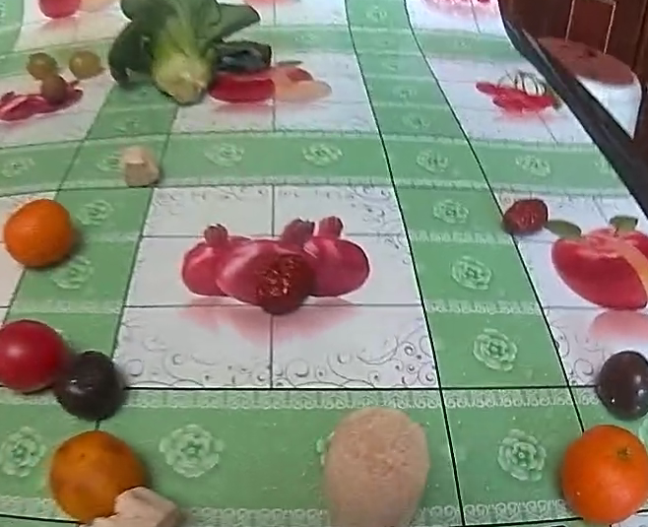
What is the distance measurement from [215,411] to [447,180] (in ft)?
0.659

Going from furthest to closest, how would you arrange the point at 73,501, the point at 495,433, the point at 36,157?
the point at 36,157
the point at 495,433
the point at 73,501

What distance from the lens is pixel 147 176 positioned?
1.083 ft

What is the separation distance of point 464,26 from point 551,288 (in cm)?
36.0

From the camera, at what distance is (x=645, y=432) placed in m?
0.222

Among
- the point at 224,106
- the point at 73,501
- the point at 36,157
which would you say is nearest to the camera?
the point at 73,501

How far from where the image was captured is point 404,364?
0.806ft

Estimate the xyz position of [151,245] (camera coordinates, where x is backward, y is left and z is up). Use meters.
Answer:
(-0.297, 0.086, 0.010)

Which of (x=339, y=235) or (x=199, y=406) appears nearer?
(x=199, y=406)

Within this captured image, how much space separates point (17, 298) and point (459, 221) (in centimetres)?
23.0

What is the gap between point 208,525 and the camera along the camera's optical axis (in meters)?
0.188

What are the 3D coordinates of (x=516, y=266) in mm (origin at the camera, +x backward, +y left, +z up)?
(-297, -98, 0)

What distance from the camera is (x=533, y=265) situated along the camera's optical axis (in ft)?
0.975

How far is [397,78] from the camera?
1.511ft

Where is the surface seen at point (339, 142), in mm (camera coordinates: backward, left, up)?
(-377, -10, 76)

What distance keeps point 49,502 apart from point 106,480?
0.038 meters

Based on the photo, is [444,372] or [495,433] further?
[444,372]

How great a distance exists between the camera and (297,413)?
0.740 feet

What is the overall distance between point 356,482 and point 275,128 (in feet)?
0.872

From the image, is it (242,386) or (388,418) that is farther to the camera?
(242,386)

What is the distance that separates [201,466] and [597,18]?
1.394 metres

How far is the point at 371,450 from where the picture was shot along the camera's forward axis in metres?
0.183

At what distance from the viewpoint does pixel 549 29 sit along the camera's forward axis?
1.299m
